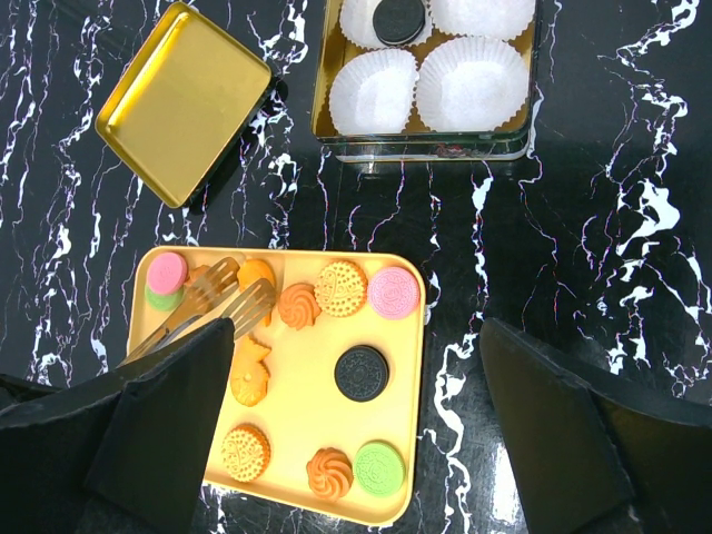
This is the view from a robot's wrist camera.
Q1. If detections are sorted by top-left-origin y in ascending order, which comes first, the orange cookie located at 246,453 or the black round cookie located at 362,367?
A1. The black round cookie.

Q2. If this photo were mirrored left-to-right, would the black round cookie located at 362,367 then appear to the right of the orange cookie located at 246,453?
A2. No.

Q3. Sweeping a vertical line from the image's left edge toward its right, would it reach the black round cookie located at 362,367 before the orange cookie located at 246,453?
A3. No.

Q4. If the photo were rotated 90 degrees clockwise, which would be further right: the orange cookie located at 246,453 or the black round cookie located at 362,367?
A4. The black round cookie.

